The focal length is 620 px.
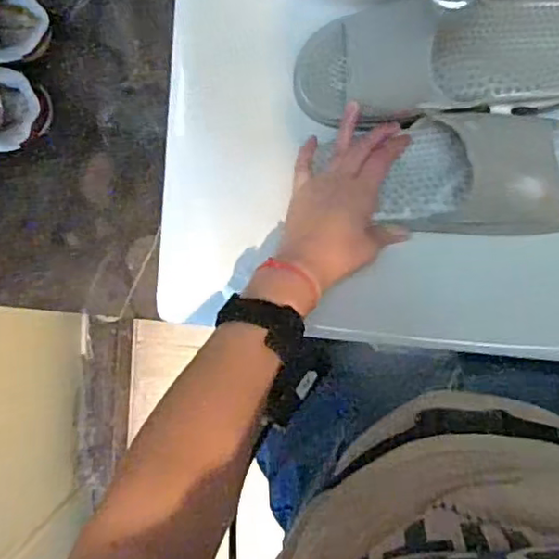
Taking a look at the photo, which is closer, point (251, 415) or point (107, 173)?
point (251, 415)

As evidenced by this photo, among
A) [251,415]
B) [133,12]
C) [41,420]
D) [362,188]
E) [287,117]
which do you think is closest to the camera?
[251,415]

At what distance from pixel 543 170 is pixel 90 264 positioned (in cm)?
46.9

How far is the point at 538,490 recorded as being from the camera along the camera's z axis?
33.1cm

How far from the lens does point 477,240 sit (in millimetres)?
547

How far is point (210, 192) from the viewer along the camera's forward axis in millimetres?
550

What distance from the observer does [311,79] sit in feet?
1.818

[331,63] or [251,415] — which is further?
[331,63]

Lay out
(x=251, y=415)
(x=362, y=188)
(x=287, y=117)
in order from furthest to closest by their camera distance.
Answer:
(x=287, y=117)
(x=362, y=188)
(x=251, y=415)

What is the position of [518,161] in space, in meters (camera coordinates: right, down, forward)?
(0.192, -0.097, 0.488)

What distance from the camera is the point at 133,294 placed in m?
0.672

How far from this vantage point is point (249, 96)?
1.798ft

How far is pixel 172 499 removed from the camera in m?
0.351

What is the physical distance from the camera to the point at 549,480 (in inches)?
13.29

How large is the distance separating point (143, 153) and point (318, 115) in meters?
0.215

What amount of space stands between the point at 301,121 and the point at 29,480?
2.905ft

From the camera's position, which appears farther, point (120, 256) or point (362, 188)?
point (120, 256)

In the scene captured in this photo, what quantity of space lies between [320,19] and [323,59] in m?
0.038

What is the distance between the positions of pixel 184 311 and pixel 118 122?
249mm

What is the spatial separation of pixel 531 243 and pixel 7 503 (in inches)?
37.55

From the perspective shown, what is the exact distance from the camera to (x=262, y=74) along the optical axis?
0.546 m

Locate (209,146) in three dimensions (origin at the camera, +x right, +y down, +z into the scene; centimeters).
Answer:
(-6.3, -12.1, 54.2)

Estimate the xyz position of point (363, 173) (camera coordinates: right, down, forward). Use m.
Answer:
(0.071, -0.091, 0.512)
